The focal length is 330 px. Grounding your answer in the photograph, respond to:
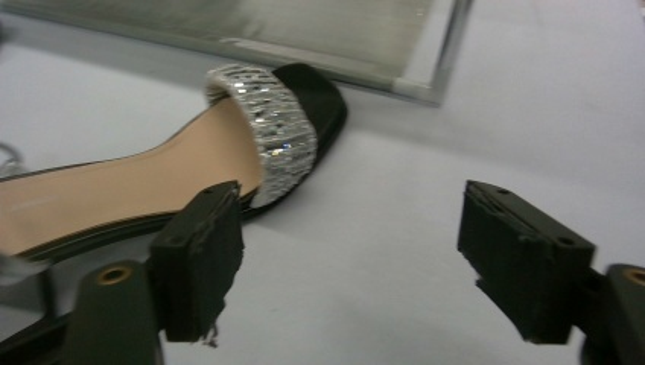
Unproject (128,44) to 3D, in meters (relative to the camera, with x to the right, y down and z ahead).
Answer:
(-0.175, -0.125, 0.298)

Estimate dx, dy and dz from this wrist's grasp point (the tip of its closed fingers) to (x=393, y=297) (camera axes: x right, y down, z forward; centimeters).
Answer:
(2.4, 4.6, 3.7)

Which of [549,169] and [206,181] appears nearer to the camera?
[206,181]

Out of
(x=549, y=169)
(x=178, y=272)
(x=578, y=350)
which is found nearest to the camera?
(x=178, y=272)

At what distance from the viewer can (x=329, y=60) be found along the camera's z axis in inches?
10.22

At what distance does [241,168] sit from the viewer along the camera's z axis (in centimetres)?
17.4

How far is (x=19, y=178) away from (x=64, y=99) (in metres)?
0.141

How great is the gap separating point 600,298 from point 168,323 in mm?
85

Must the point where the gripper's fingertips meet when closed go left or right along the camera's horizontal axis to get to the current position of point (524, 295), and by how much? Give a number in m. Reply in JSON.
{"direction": "right", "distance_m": 0.036}

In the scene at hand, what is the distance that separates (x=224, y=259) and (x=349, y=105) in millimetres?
172

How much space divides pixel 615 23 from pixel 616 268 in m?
0.317

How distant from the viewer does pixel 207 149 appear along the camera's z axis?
184mm

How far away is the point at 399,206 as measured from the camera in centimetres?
17.9

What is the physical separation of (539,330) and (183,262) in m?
0.075

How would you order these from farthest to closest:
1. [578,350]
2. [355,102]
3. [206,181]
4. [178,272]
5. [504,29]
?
[504,29], [355,102], [206,181], [578,350], [178,272]

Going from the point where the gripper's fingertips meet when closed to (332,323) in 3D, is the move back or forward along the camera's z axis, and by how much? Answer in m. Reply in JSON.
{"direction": "forward", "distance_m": 0.032}

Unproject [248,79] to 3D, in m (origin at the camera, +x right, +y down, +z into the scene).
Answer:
(-0.038, -0.054, 0.173)

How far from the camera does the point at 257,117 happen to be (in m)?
0.155

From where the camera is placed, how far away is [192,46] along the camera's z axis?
0.930 ft

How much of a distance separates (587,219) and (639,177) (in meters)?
0.048

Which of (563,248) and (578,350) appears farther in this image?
(578,350)

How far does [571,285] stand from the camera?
0.066m

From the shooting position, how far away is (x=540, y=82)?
0.235 metres

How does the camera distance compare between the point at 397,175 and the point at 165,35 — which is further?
the point at 165,35

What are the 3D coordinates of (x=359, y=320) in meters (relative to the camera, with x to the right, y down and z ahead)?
(0.017, 0.061, 0.145)

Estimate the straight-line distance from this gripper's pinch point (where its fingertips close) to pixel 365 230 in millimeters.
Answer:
63

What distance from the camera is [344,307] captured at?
14.8cm
